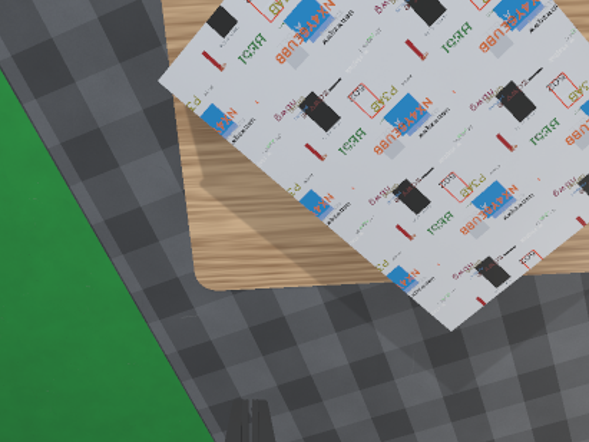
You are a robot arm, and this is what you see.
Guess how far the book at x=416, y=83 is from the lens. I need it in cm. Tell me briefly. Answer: Estimated at 22.2 cm.
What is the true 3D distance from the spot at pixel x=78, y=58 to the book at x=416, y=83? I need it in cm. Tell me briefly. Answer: The distance is about 14.5 cm.
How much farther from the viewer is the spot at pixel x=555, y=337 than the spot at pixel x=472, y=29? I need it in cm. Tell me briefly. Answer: Estimated 10.3 cm.
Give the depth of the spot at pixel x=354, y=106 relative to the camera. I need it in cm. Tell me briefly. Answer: About 22.4 cm from the camera.
